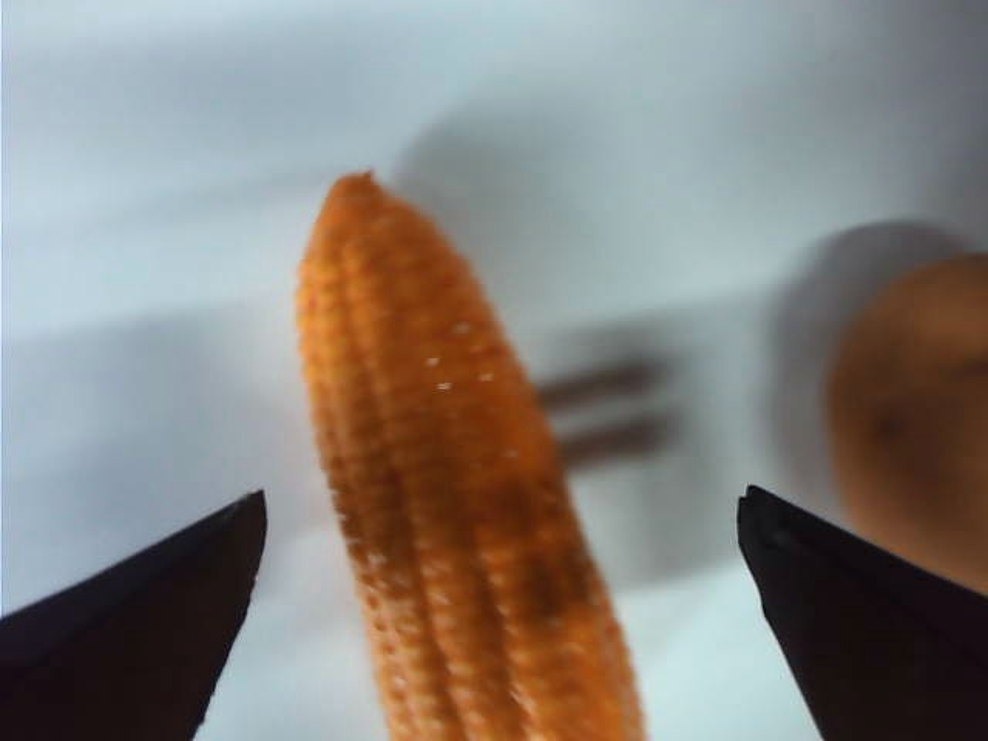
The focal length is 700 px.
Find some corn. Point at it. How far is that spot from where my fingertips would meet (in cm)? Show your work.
Where the fingertips would meet: at (505, 513), depth ≈ 13.3 cm
Corn: at (465, 511), depth ≈ 10.4 cm
Ahead = object depth - fingertip depth = 10.4 - 13.3 = -2.9 cm
Right of the fingertips ≈ -0.6 cm
Down from the fingertips ≈ -0.6 cm
Straight-line distance = sqrt(ahead^2 + right^2 + down^2) = sqrt((-2.9)^2 + (-0.6)^2 + (-0.6)^2) = 3.0 cm
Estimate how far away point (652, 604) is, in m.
0.11
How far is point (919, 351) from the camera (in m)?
0.15
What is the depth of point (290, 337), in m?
0.15
